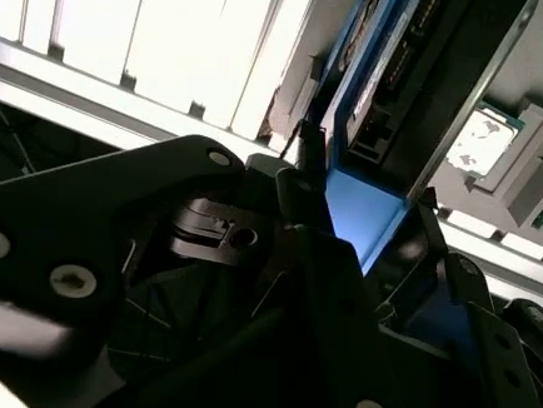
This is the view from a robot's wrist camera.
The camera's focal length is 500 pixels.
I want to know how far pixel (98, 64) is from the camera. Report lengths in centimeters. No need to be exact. 27 centimeters
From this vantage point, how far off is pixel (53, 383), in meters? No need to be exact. 0.06 meters
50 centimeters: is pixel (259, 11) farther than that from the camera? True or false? false
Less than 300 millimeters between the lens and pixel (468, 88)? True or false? true
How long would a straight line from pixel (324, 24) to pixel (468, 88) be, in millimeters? 150 millimeters
